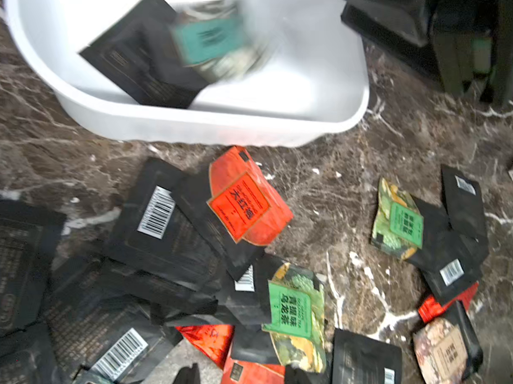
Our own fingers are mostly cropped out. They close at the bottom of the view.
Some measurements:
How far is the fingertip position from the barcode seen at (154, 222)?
0.127m

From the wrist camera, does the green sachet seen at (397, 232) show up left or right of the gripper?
right

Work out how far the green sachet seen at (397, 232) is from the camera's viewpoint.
0.311m

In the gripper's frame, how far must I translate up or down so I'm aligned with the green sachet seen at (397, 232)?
down: 0.063m

